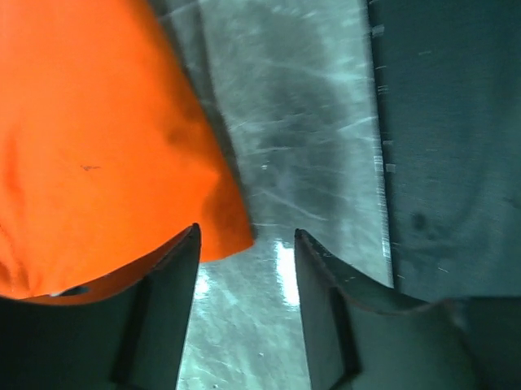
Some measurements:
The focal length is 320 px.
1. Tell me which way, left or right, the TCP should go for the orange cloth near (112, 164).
left
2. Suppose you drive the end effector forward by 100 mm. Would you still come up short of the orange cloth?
no
